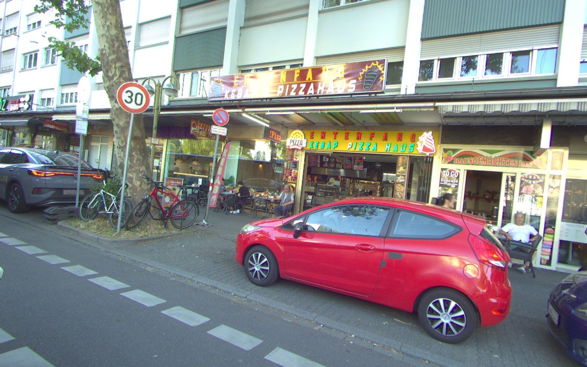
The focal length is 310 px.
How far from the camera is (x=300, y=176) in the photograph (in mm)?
11031

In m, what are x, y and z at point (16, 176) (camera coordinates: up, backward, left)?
(0.16, -7.68, 6.74)

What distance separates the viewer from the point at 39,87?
72.1 feet

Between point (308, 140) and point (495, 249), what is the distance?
26.2 ft

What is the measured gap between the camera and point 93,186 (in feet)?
23.6

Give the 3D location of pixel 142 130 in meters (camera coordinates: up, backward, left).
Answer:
(1.02, -6.36, 3.05)

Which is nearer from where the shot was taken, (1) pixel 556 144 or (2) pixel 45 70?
(1) pixel 556 144

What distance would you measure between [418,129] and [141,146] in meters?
7.35

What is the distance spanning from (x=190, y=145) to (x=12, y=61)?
18762 mm

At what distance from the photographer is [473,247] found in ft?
11.2

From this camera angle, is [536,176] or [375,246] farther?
[536,176]

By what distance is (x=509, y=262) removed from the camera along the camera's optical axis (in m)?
3.37

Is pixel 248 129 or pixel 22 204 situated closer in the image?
pixel 22 204

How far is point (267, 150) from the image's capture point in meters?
12.0

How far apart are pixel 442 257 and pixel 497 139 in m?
6.16

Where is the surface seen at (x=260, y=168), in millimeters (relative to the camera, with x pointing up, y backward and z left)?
(644, -14304, 1497)

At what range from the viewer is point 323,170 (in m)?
16.1

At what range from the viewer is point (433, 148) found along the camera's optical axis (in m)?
8.78

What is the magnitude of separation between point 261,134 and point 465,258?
950 cm

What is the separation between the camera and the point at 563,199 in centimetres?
740

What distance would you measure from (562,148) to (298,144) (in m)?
7.24

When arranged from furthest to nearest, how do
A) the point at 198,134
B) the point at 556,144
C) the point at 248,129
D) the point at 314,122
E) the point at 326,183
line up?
the point at 326,183, the point at 248,129, the point at 198,134, the point at 314,122, the point at 556,144

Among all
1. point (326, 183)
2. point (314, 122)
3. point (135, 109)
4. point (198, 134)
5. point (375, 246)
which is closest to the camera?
point (375, 246)
